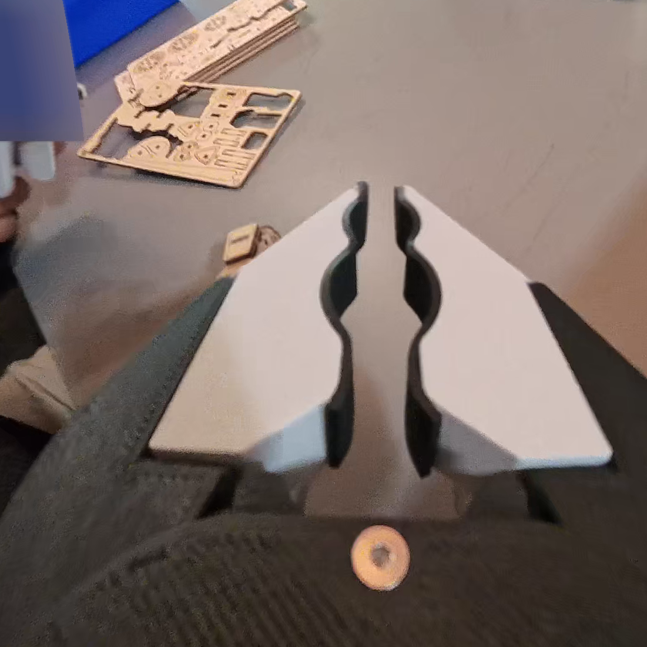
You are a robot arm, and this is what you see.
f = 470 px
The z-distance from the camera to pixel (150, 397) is 3 in.
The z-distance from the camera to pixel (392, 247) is 9 in.
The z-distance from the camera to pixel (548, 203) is 8 in.
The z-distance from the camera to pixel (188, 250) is 12 in.
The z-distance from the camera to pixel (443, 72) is 11 in.
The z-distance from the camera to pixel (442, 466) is 3 in.
